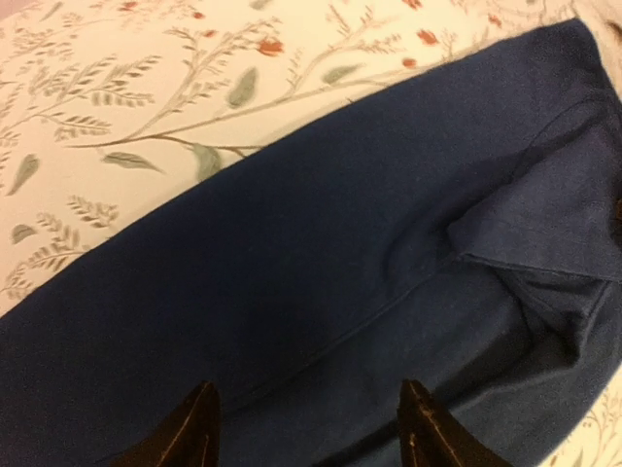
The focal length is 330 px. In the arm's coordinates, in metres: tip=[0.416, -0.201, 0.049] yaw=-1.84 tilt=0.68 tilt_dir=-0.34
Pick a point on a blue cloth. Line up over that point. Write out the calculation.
Blue cloth: at (426, 237)
Where the gripper would land: (303, 371)
Error right in the picture ≈ 0.058 m
Error up in the picture ≈ 0.061 m
Picture right, in the arm's axes = (cos(yaw), sin(yaw)) = (cos(-1.84), sin(-1.84)) = (-0.266, -0.964)
Picture up, in the arm's axes = (-sin(yaw), cos(yaw)) = (0.964, -0.266)
Move = error right * picture right + error up * picture up = 0.058 * (-0.266, -0.964) + 0.061 * (0.964, -0.266) = (0.043, -0.072) m
Goal = tip + move = (0.416, -0.201) + (0.043, -0.072) = (0.459, -0.273) m
Length of the move = sqrt(0.043^2 + (-0.072)^2) = 0.084 m
Lined up to begin with (within 0.02 m)? 0.084 >= 0.02, so no
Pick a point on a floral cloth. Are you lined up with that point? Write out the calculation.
Floral cloth: at (132, 99)
Where the gripper would land: (303, 371)
Error right in the picture ≈ -0.101 m
Error up in the picture ≈ 0.142 m
Picture right, in the arm's axes = (cos(yaw), sin(yaw)) = (cos(-1.84), sin(-1.84)) = (-0.266, -0.964)
Picture up, in the arm's axes = (-sin(yaw), cos(yaw)) = (0.964, -0.266)
Move = error right * picture right + error up * picture up = -0.101 * (-0.266, -0.964) + 0.142 * (0.964, -0.266) = (0.164, 0.060) m
Goal = tip + move = (0.416, -0.201) + (0.164, 0.060) = (0.580, -0.141) m
Length of the move = sqrt(0.164^2 + 0.060^2) = 0.175 m
Lined up (within 0.02 m)? 0.175 >= 0.02, so no
